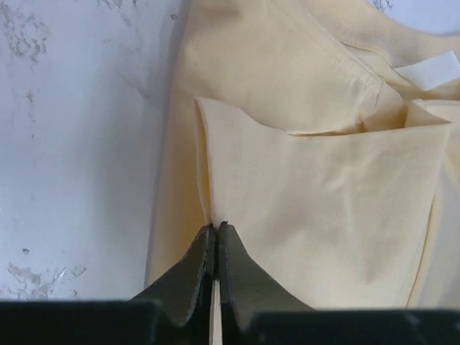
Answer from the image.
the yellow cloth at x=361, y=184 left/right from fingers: 81 millimeters right.
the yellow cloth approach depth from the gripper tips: 60 millimeters.
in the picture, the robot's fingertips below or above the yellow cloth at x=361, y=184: Below.
